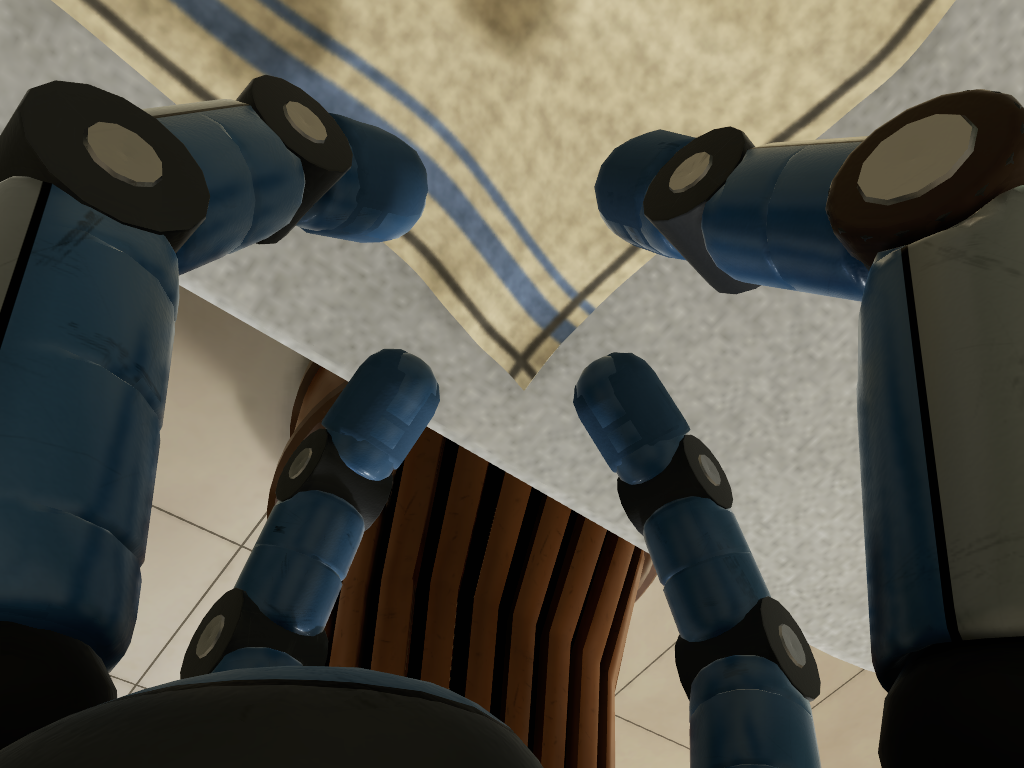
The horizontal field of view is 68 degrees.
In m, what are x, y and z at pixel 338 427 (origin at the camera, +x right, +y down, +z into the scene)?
(-0.040, 0.010, 0.174)

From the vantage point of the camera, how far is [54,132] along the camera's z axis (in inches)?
3.15

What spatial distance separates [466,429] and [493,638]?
613 mm

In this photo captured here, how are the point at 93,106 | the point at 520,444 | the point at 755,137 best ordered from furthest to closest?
the point at 520,444, the point at 755,137, the point at 93,106

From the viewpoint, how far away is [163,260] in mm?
83

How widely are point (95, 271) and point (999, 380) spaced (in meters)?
0.082

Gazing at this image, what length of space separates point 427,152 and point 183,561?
138.6 centimetres

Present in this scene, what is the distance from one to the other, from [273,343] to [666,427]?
112.5 centimetres

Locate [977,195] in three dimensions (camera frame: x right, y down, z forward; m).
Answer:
(0.047, -0.019, 0.077)

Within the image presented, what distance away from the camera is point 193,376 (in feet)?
4.041

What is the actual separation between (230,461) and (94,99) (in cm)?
132.0

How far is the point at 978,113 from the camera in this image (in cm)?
8.2

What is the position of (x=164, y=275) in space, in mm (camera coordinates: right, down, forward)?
(-38, -12, 83)

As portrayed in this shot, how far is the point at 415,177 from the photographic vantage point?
144mm

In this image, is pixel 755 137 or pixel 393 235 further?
pixel 755 137

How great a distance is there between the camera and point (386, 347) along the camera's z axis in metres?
0.265

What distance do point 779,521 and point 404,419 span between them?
207 millimetres

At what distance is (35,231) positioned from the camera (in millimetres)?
73

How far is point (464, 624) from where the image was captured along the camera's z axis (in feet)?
2.793

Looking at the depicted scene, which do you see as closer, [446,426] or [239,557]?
[446,426]

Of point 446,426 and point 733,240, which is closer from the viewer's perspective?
point 733,240

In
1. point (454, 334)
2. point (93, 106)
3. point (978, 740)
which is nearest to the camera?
point (978, 740)

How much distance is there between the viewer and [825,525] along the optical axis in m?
0.326
